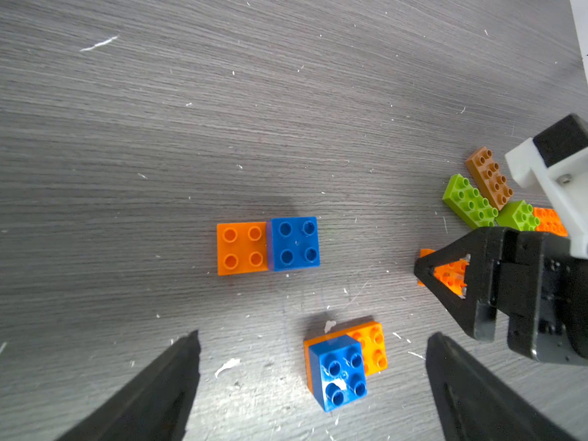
Q1. How far would I have to move to get from the small green brick @ 516,215 to the brown brick @ 489,177 in a straight line? Roughly is fine.
A1. About 51 mm.

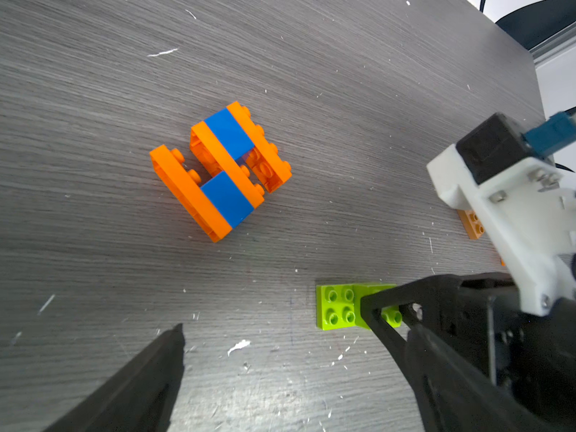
Q2. How far would I have to move to get from the lime bricks @ 335,311 to pixel 313,24 in a straight line? Roughly is fine.
A2. About 276 mm.

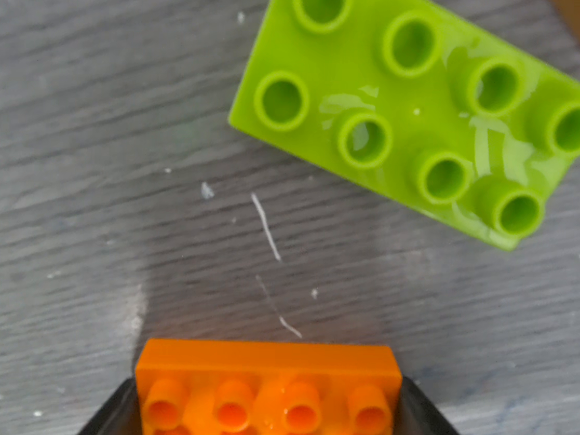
Q3. How far would I have to move to get from pixel 351,164 to the long green brick @ 415,98 in a straight line? Roughly is fine.
A3. About 15 mm.

